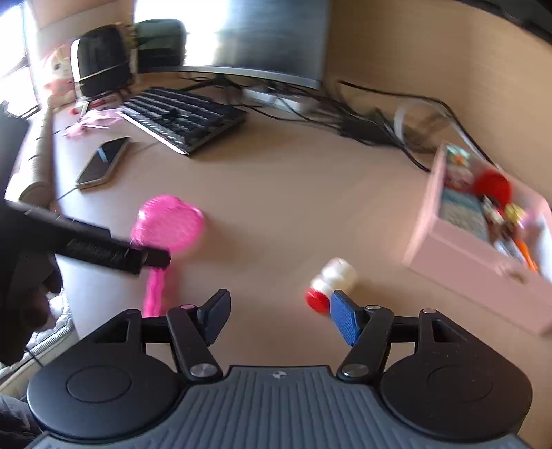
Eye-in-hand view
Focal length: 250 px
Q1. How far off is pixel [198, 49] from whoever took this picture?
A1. 46.7 cm

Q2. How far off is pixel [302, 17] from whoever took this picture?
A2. 29.6 cm

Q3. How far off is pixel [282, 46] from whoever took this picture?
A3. 34.7 cm

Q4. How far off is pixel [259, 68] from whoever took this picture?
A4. 40.3 cm

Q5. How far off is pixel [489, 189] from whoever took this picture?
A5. 26.9 cm

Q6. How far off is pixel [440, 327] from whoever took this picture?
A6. 7.4 cm

